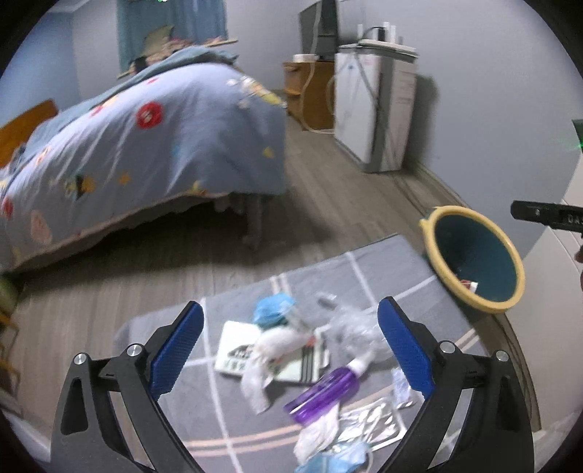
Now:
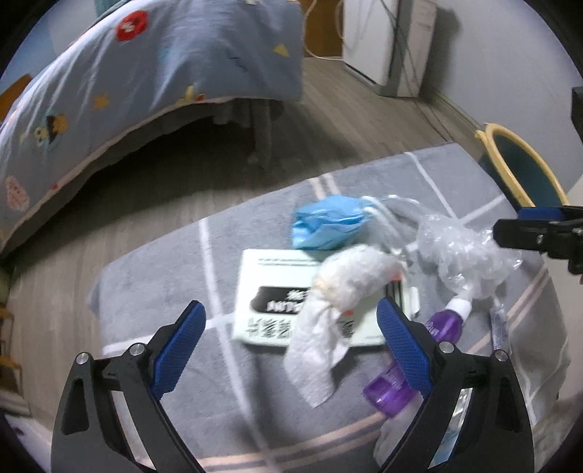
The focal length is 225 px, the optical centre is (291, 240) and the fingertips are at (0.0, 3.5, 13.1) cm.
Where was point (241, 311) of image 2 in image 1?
[220, 354]
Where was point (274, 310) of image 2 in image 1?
[238, 355]
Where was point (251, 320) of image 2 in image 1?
[226, 360]
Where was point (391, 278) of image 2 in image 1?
[304, 344]
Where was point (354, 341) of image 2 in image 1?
[280, 377]
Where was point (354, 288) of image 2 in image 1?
[275, 347]
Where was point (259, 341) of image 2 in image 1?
[229, 371]
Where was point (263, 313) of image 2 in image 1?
[232, 356]
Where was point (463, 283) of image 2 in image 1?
[360, 351]
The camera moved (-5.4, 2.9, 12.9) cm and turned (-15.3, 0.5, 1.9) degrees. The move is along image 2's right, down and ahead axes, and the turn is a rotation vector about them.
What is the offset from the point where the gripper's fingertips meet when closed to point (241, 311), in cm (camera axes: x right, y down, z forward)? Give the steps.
Same point in image 1: (220, 354)
Lens distortion: too large to triangulate
Estimated depth ~ 14.7 cm
Right of the camera ~ -3.5 cm
Down from the camera ~ 4.9 cm
Offset = (right, down, depth) - fingertips = (-3.5, 4.9, 14.7) - (0.0, 3.5, 13.1) = (-3.5, 1.4, 1.6) cm
Is that point where the fingertips would close? no
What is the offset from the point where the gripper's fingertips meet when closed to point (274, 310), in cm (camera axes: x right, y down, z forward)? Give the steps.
Same point in image 1: (238, 355)
Lens distortion: too large to triangulate
Estimated depth ~ 14.7 cm
Right of the camera ~ -1.2 cm
Down from the camera ~ 4.8 cm
Offset = (right, down, depth) - fingertips = (-1.2, 4.8, 14.7) - (0.0, 3.5, 13.1) = (-1.2, 1.3, 1.6) cm
Is that point where the fingertips would close? maybe
